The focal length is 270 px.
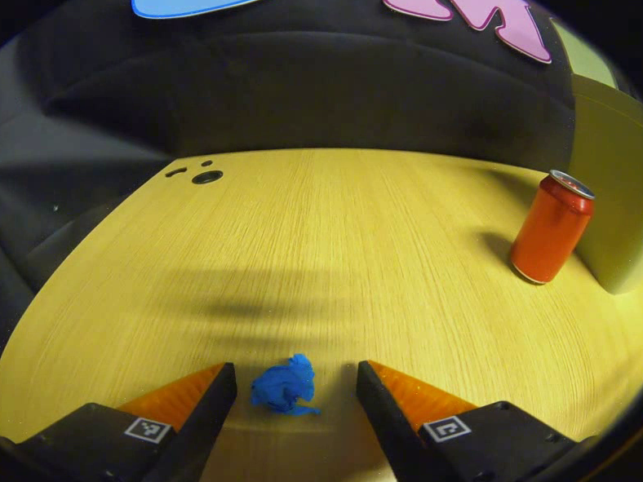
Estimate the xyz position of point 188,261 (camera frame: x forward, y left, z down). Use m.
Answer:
(0.236, 0.132, 0.022)

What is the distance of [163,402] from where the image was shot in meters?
0.081

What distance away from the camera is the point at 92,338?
0.487 feet

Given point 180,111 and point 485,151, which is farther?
point 485,151

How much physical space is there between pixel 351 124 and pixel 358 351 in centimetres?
42.2

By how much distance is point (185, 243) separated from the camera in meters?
0.261

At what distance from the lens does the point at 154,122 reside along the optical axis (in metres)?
0.387

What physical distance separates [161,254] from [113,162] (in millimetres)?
383

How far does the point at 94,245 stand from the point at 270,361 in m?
0.307

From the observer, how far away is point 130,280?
211 mm

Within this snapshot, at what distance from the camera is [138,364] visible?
139 millimetres

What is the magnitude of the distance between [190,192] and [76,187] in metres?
0.343

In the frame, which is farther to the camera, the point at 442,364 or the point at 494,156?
the point at 494,156

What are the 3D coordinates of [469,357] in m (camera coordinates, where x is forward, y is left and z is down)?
(0.154, -0.114, 0.095)

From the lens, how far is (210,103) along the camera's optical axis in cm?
37.7

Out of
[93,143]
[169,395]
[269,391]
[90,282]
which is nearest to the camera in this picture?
[169,395]

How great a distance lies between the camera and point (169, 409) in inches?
3.01
